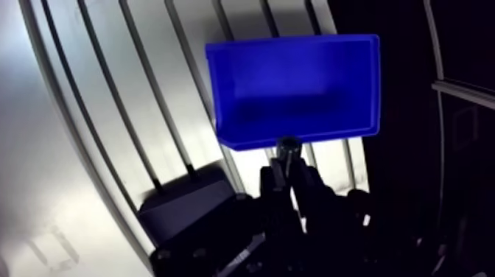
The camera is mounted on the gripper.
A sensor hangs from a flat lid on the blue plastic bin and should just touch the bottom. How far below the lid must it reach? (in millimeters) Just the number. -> 73
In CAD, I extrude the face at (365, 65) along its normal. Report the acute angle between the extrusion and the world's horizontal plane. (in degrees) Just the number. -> 2
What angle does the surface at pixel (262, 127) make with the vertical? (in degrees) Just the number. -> 6
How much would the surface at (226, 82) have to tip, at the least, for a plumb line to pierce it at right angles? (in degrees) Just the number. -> 61
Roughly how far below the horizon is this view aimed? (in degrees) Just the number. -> 71
